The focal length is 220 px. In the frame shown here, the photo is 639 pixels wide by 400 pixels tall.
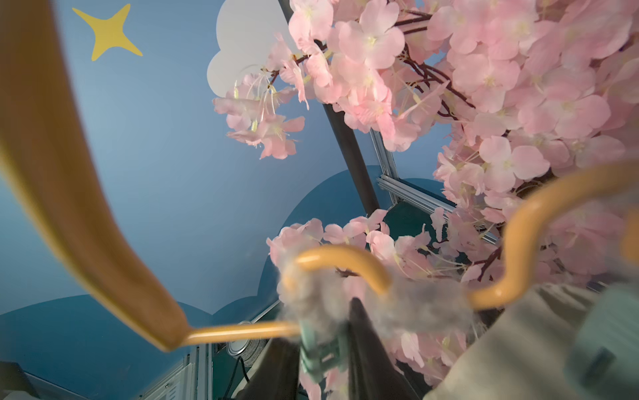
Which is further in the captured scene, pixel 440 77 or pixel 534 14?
pixel 440 77

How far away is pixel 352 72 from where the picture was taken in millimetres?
161

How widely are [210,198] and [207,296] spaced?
0.290m

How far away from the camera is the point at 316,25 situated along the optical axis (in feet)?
0.533

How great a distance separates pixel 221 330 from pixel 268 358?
52 mm

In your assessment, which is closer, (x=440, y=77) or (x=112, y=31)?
(x=440, y=77)

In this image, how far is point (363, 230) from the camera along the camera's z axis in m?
0.208

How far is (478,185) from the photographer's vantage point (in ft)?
0.637

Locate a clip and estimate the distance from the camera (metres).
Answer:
(319, 353), 0.074 metres

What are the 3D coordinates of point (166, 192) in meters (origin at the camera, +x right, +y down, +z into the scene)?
(-0.372, 0.011, 0.541)

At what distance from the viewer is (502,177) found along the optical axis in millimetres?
176

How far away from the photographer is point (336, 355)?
75 mm

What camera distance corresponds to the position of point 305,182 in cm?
67.5

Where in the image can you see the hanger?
(69,173)

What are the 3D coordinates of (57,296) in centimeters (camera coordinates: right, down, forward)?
(-59.8, 23.1, 50.8)

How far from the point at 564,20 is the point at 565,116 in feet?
0.190

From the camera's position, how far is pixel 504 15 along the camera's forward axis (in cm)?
13.4

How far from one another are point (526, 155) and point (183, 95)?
58.5 centimetres

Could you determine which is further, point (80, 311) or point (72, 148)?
point (80, 311)
